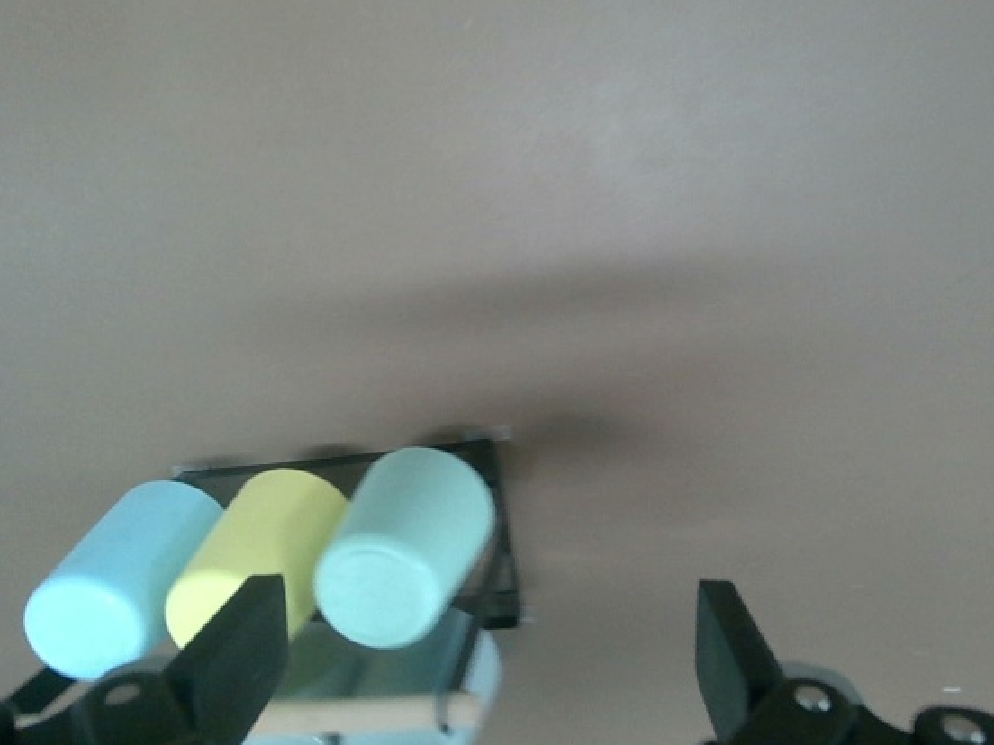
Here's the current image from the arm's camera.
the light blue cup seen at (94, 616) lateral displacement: 19.9 centimeters left
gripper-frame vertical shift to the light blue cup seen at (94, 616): 8.8 centimeters down
